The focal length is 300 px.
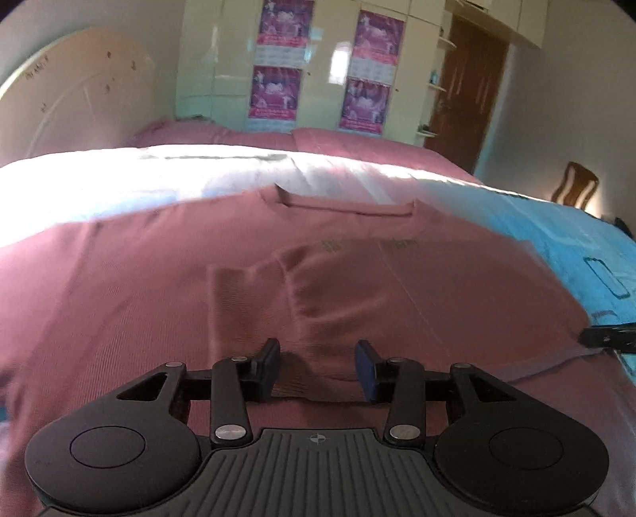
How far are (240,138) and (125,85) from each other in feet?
2.522

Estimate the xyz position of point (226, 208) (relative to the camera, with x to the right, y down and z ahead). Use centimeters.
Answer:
(-7.9, -6.9, 27.9)

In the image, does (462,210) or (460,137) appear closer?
(462,210)

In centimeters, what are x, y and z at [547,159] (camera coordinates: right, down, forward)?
(239.2, -122.3, 218.1)

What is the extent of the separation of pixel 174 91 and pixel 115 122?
1.070 m

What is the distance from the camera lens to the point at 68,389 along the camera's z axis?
0.109 m

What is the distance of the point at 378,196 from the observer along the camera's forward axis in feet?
1.227

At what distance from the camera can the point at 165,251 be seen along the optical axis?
21.4 cm

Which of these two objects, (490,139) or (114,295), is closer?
(114,295)

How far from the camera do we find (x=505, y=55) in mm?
2175

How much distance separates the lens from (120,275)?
18.3cm

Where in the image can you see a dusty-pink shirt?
(397,286)

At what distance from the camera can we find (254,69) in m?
1.952

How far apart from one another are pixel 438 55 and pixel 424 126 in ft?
2.675

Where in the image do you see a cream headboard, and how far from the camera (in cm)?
(80,91), 71.2 cm

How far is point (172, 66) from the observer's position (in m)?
1.663

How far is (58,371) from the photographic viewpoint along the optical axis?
11.3cm

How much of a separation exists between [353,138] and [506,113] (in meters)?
2.318

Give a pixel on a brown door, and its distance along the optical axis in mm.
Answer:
(469,99), 2576 mm

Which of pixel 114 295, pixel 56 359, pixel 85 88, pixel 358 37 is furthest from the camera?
pixel 358 37

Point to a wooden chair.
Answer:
[576,187]
